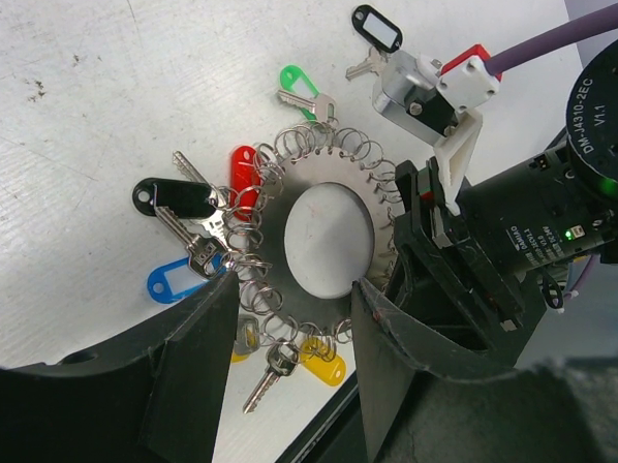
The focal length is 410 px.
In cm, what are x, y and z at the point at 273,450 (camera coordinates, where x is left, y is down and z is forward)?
(2.4, 14.8, 27.2)

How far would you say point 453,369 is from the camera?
68 mm

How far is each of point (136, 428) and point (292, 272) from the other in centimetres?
22.2

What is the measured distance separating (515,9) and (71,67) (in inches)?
19.06

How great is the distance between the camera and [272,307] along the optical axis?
27.2 cm

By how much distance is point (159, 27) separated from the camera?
0.239m

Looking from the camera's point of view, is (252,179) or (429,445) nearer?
(429,445)

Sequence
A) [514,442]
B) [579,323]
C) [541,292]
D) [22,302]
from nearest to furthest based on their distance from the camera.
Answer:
[514,442] < [22,302] < [541,292] < [579,323]

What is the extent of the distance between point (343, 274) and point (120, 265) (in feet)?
0.523

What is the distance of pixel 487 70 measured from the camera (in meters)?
0.161

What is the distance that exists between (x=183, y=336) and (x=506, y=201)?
17.7cm

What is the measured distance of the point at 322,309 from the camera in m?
0.298

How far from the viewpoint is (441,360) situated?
75mm

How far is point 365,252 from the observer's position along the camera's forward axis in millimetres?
326

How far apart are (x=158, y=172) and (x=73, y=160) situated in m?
0.044

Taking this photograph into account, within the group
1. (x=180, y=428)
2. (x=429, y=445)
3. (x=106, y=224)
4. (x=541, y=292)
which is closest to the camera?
(x=429, y=445)

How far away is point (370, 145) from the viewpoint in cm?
33.0

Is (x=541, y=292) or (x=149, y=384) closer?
(x=149, y=384)

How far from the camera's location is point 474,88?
16.8cm

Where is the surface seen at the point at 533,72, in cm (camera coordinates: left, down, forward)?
(-27.5, -19.4, 49.6)

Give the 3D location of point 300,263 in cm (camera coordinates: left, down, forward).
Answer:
(0.6, 2.3, 29.0)

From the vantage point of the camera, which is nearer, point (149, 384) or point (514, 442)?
point (514, 442)

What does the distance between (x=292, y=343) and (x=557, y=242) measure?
17.4 cm
